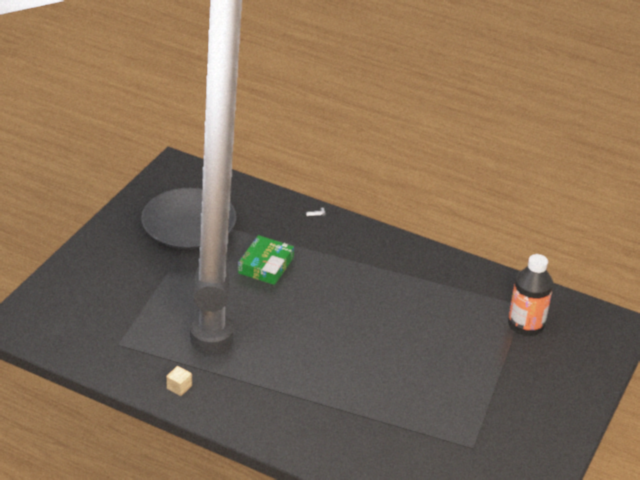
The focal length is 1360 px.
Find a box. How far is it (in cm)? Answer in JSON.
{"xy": [266, 260], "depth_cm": 239.8}
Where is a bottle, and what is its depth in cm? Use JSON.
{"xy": [531, 298], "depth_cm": 226.4}
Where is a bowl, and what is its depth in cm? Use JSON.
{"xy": [178, 218], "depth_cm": 251.5}
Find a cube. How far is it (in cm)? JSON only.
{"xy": [179, 381], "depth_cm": 216.4}
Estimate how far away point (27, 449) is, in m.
3.270
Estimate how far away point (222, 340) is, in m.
2.234
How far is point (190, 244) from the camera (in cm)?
245.9
